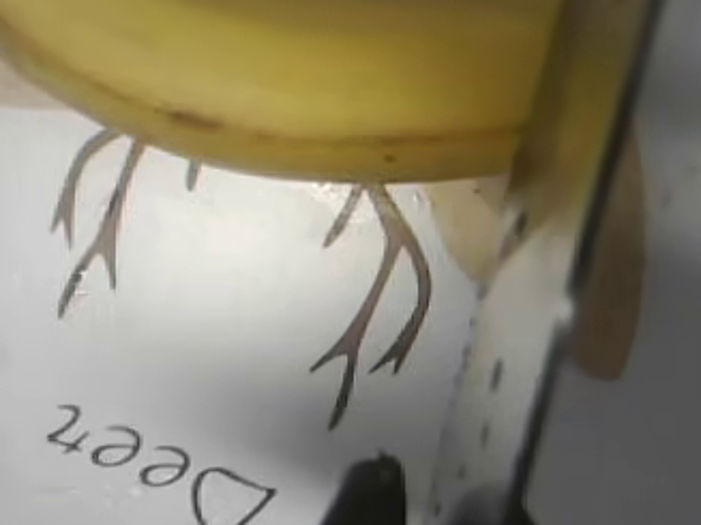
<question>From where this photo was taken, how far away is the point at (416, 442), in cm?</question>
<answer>It's 19.3 cm away.</answer>
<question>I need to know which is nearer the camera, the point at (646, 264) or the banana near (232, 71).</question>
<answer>It's the banana near (232, 71).</answer>
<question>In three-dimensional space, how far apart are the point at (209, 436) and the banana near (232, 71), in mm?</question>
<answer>Around 73 mm, point to point.</answer>
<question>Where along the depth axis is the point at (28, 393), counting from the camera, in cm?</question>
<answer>Estimated at 19.9 cm.</answer>
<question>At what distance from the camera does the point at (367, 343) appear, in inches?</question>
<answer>About 7.6 in from the camera.</answer>
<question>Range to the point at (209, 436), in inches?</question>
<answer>About 7.7 in from the camera.</answer>
